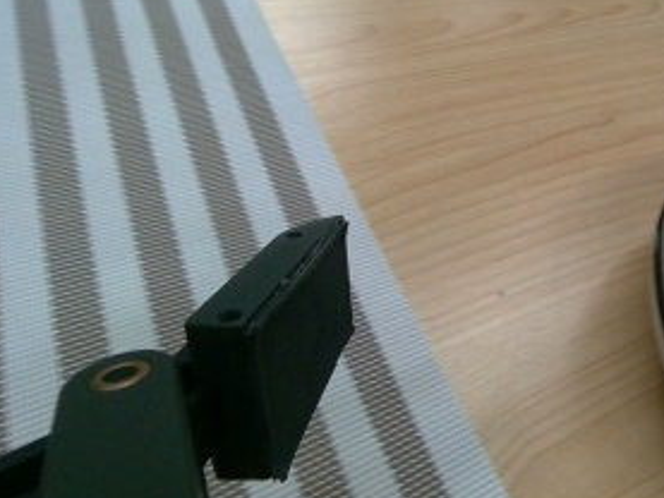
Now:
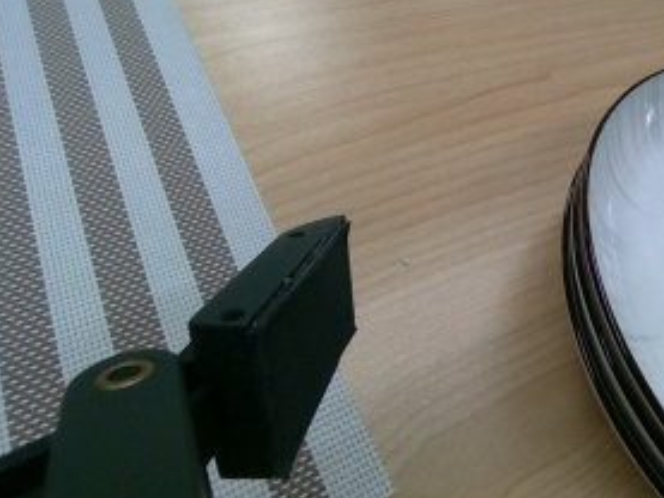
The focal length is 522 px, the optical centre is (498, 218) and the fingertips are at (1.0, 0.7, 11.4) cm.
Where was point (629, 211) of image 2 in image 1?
out of view
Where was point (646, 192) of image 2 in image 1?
out of view
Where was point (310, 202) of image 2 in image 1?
[412, 235]
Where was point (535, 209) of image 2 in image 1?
[612, 246]
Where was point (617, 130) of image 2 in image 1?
out of view
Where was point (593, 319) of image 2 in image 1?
out of view
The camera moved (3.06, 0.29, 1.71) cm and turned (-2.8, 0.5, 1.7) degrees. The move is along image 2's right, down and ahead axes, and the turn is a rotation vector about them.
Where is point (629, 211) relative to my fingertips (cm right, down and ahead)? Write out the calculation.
Match in image 1: out of view, so can't triangulate
Depth ≈ 17.9 cm
Right of the camera = (x - centre x) * depth / focal length = (629 - 498) * 17.9 / 522 = 4.5 cm
Down from the camera = (y - centre y) * depth / focal length = (211 - 218) * 17.9 / 522 = -0.2 cm
From the fingertips = (right, down, depth) - fingertips = (4.5, -0.2, 17.9) - (1.0, 0.7, 11.4) = (3.5, -0.9, 6.5) cm
Between the fingers? no
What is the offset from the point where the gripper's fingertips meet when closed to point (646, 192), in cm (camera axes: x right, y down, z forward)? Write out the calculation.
Match in image 1: out of view, so can't triangulate
Depth ≈ 18.5 cm
Right of the camera = (x - centre x) * depth / focal length = (646 - 498) * 18.5 / 522 = 5.2 cm
Down from the camera = (y - centre y) * depth / focal length = (192 - 218) * 18.5 / 522 = -0.9 cm
From the fingertips = (right, down, depth) - fingertips = (5.2, -0.9, 18.5) - (1.0, 0.7, 11.4) = (4.2, -1.6, 7.1) cm
Between the fingers? no
